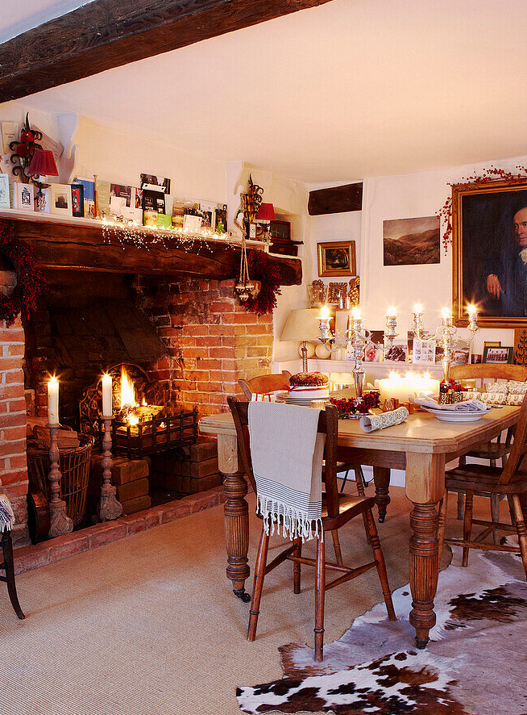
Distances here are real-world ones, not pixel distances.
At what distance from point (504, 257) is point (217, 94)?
246 cm

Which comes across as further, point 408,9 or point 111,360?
point 111,360

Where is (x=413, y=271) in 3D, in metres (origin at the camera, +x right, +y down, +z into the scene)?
(1.20, -0.68, 5.11)

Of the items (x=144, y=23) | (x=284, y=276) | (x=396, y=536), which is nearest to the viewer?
(x=144, y=23)

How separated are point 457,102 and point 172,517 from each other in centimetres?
295

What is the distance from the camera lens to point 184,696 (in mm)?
2189

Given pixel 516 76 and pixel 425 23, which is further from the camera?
pixel 516 76

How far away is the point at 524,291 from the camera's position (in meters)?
4.57

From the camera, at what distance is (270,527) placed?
260cm

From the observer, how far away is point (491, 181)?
4.66 metres

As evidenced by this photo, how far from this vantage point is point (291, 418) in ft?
7.78

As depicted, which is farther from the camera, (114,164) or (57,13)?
(114,164)

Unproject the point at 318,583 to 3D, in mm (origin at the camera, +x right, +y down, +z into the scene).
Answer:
(211, 858, 2468)

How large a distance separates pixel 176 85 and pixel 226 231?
1565 mm

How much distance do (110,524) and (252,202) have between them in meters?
2.48

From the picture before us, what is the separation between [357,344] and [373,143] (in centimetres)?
182

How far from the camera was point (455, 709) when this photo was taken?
6.83 ft

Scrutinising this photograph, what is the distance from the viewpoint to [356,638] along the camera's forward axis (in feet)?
8.41

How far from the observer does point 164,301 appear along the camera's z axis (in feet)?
17.0

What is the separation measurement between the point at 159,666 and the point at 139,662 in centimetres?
9

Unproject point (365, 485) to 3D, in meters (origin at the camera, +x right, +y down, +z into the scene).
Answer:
(0.68, 0.85, 4.27)

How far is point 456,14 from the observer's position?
242cm

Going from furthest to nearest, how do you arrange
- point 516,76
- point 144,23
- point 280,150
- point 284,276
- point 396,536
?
point 284,276 > point 280,150 > point 396,536 > point 516,76 > point 144,23
